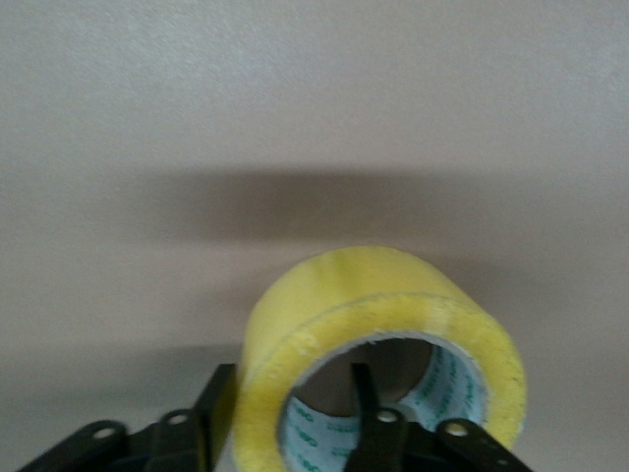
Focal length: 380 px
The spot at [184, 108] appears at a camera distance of 14 centimetres.
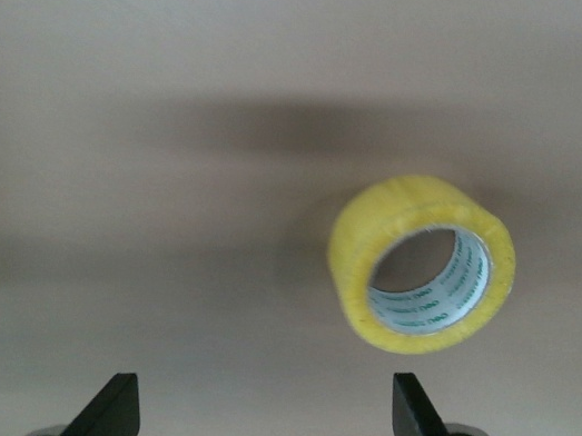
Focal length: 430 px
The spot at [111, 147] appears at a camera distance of 25 centimetres.
